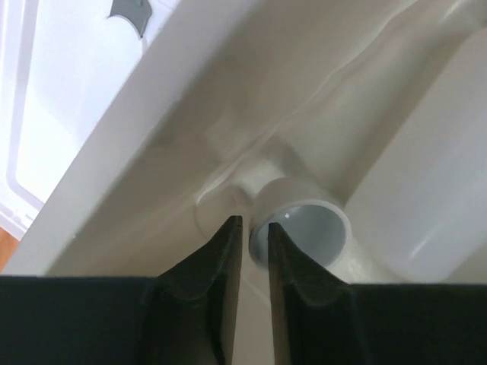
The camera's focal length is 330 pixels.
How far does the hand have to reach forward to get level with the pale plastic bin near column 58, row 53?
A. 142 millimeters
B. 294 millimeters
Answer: A.
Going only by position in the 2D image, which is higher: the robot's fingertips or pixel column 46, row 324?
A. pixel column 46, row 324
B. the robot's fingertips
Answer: B.
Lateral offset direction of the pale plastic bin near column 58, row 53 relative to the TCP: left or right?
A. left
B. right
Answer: A.
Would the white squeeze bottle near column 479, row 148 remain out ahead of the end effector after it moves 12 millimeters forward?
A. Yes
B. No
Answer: A.
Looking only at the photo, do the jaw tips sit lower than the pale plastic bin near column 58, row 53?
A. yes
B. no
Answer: A.
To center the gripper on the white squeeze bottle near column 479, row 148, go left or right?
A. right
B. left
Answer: A.
